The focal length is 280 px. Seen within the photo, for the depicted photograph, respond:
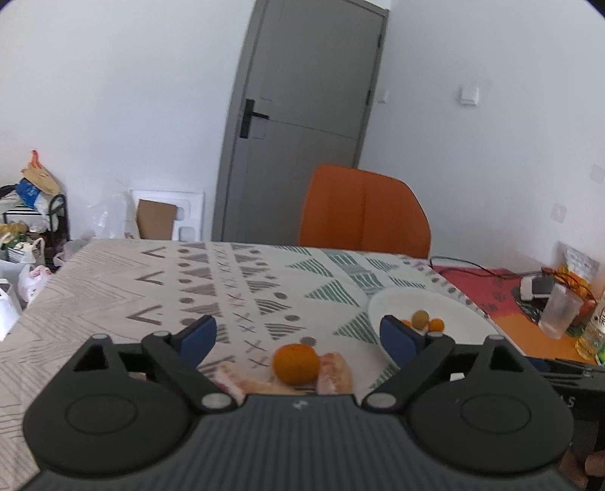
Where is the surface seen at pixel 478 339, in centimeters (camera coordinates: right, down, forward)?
(24.7, 12.1, 31.9)

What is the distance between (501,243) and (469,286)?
17.51 inches

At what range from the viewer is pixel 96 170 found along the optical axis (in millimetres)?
1270

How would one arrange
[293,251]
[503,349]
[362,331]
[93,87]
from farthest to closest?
1. [93,87]
2. [293,251]
3. [362,331]
4. [503,349]

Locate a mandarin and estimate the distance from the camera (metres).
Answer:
(296, 363), 0.231 metres

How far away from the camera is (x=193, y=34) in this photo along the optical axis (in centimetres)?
113.1

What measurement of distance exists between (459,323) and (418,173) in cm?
108.2

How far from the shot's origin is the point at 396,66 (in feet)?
4.445

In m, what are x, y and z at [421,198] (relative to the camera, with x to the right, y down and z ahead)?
(0.580, -0.258, 1.241)

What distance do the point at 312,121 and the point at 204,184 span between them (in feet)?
2.440

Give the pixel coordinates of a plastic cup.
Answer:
[560,314]

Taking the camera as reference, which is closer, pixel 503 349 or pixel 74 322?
pixel 503 349

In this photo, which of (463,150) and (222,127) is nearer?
(463,150)

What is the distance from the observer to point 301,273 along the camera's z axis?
0.444 metres

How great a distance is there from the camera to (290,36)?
1.291 m

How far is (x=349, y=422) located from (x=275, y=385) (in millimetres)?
192

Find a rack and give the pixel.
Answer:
(34, 212)

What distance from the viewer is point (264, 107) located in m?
1.452

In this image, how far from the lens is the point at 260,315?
1.057 ft

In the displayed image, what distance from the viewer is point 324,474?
3.8cm
